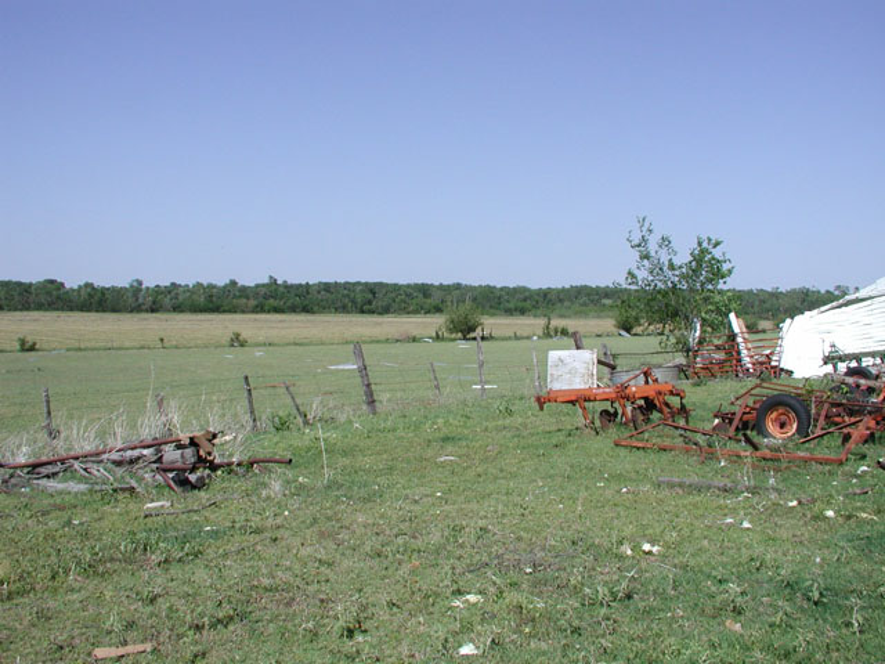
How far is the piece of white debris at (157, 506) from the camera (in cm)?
883.6
